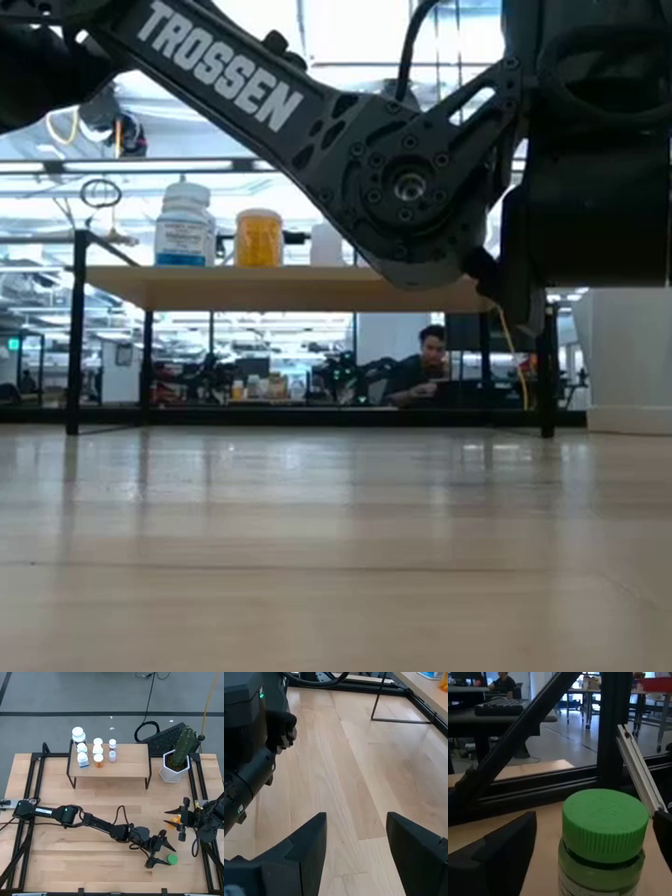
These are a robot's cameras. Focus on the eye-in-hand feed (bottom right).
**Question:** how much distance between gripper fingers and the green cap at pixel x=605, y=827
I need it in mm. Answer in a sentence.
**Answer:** The gap from the gripper tips to the green cap at pixel x=605, y=827 is around 25mm.

